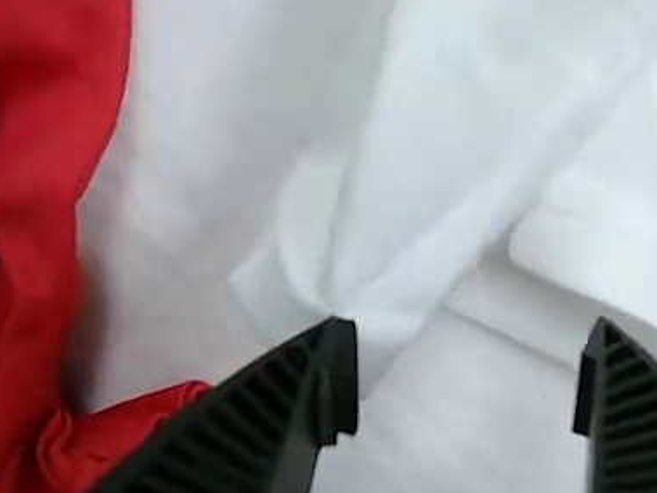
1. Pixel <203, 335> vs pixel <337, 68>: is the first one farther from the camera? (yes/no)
yes
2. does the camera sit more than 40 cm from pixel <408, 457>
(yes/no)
no
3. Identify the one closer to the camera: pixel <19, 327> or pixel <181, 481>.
Pixel <181, 481> is in front.
